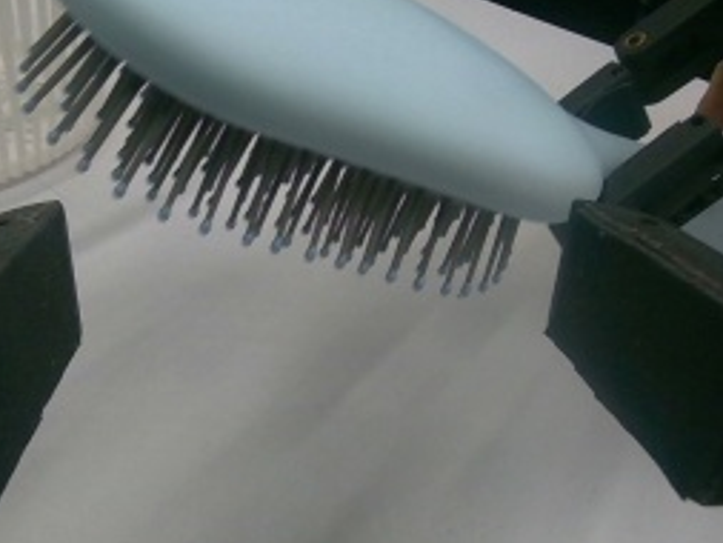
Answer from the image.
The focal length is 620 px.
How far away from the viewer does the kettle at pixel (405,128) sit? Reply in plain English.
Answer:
This photo doesn't show any kettle.
Along the viewing direction, how far away is pixel (155,321)? Reply in plain English.
Answer:
Looks like 19.4 centimetres.
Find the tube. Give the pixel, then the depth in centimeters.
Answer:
The camera can't see the tube from here.
